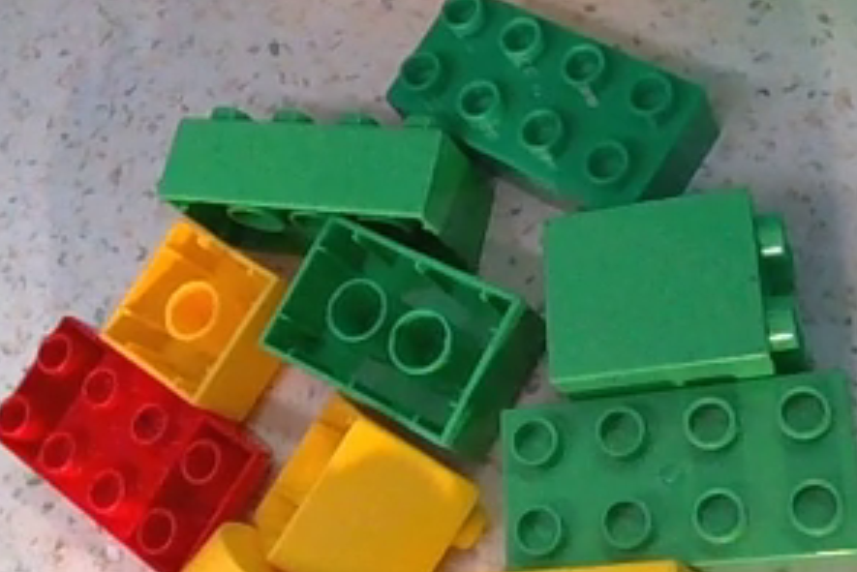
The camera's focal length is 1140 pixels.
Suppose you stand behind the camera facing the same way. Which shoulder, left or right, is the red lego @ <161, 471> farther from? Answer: Right.
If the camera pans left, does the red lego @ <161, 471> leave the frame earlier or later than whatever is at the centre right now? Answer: Later.
